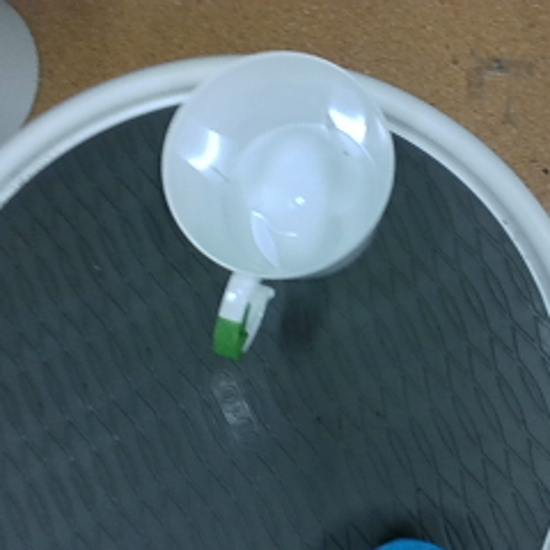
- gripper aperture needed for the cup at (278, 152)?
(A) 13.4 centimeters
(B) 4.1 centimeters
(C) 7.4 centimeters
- (C) 7.4 centimeters
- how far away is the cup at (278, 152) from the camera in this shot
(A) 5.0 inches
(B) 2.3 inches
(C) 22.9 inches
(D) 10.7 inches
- (D) 10.7 inches
